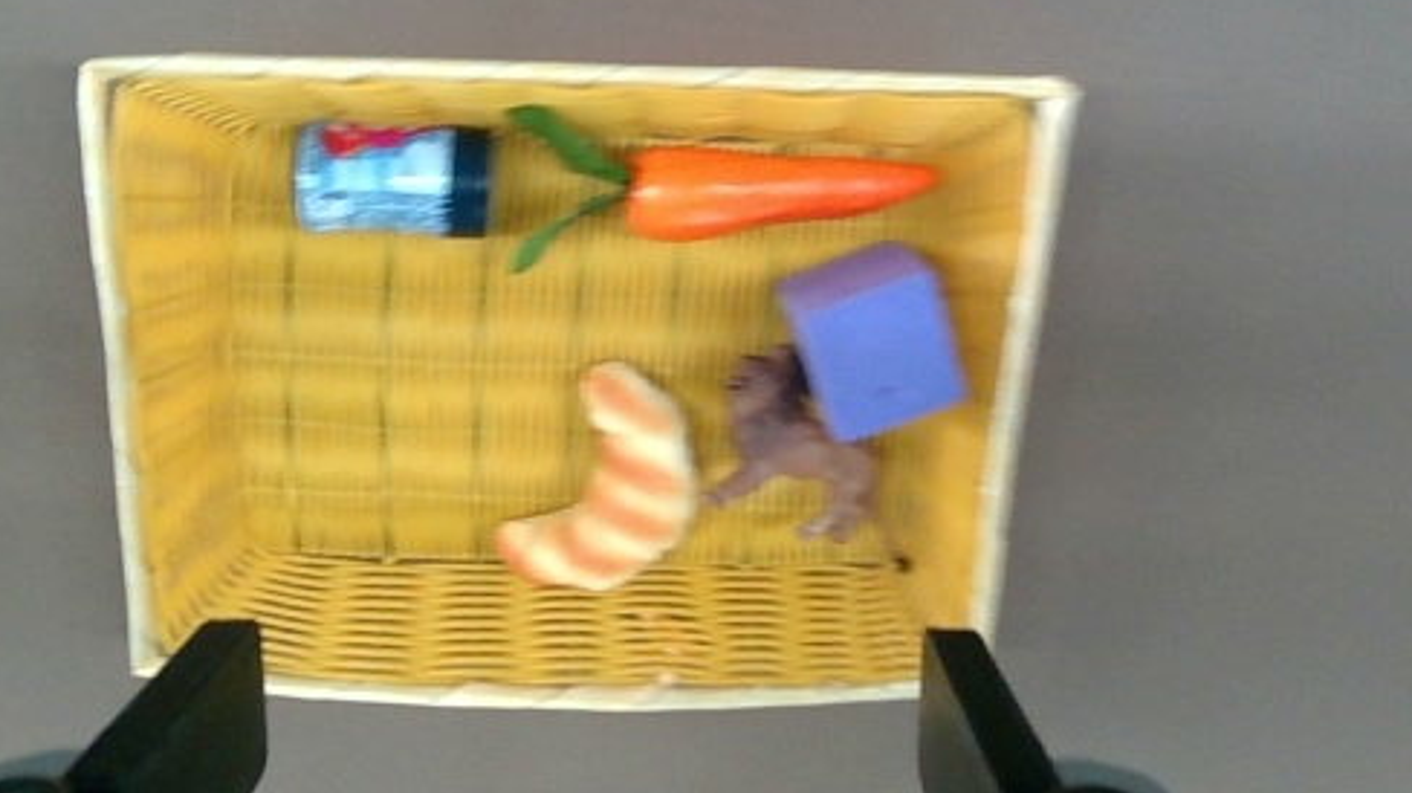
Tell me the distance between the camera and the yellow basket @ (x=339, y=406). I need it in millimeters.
534 mm.
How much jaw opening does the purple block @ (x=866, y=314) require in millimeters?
64 mm.
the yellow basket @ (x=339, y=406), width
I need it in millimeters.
387 mm.
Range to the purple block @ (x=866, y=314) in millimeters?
476 mm.
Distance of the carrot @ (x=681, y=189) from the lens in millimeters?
480 mm.
